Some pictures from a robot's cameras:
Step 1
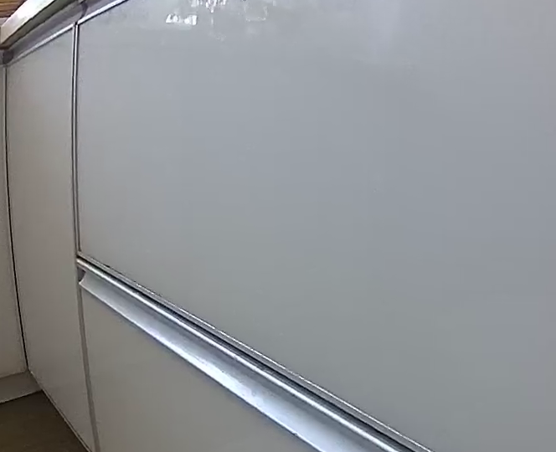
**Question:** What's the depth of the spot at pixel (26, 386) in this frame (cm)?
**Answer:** 96.8 cm

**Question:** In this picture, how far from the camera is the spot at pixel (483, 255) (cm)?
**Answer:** 22.1 cm

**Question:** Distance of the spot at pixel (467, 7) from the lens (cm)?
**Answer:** 21.6 cm

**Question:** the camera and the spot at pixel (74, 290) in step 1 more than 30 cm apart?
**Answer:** yes

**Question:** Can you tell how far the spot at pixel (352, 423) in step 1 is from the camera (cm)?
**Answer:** 28.4 cm

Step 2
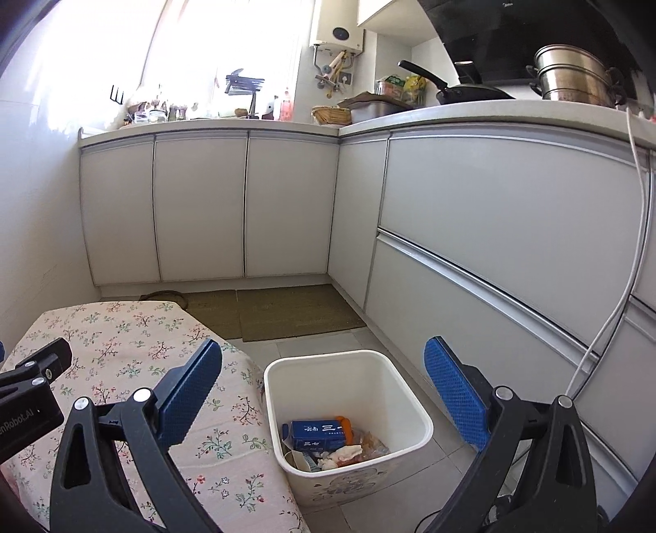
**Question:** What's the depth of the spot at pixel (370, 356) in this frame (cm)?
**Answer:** 44.6 cm

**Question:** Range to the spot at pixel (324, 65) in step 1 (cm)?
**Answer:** 28.5 cm

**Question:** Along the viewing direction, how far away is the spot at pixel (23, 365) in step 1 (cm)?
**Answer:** 94.9 cm

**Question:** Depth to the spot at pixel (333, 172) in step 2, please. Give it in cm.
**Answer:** 106.7 cm

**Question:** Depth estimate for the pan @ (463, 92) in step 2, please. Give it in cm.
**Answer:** 53.8 cm

